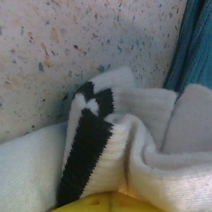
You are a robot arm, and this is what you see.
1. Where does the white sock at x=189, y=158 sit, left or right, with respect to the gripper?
right
